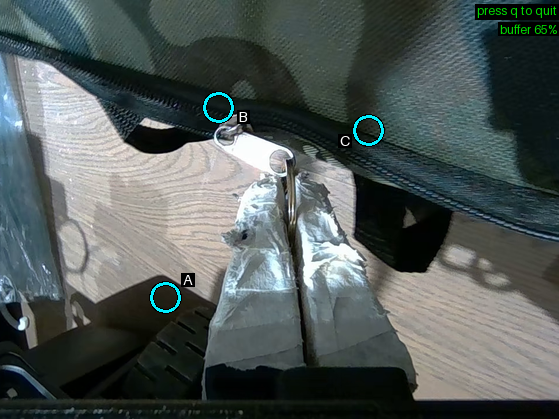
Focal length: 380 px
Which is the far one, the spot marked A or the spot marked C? Ranking the spot marked A and the spot marked C by depth, the farther comes out as the spot marked A.
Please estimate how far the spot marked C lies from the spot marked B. Measured in 3D, the distance from the spot marked C to the spot marked B is 50 mm.
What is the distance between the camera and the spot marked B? The z-distance from the camera to the spot marked B is 128 mm.
